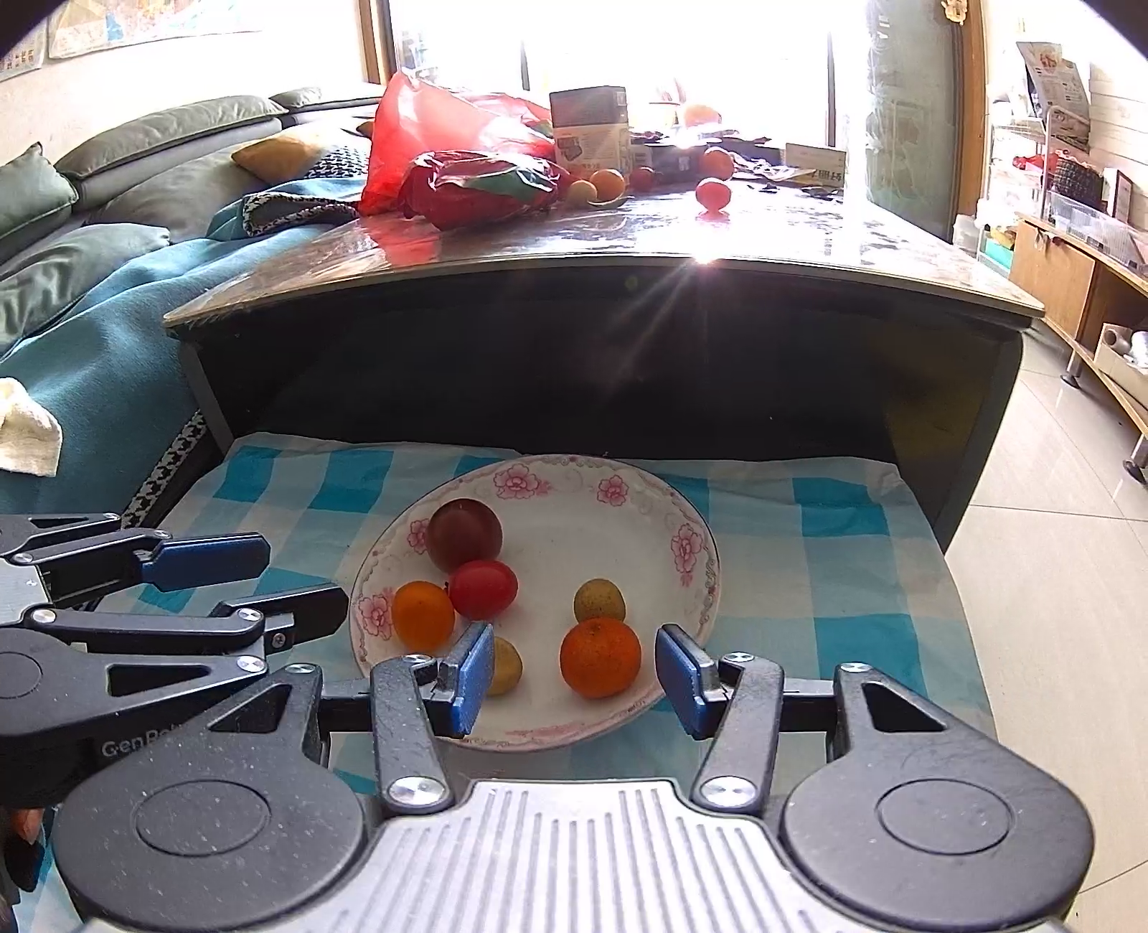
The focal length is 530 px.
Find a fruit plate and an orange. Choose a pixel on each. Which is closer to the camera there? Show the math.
Fruit plate: pixel (580, 519), depth ≈ 30.5 cm
Orange: pixel (600, 659), depth ≈ 21.4 cm
Comparison: 21.4 < 30.5
Closer to the camera: orange
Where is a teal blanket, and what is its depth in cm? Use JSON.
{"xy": [133, 361], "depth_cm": 32.6}
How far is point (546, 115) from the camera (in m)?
0.670
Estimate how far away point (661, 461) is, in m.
0.351
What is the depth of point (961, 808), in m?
0.043
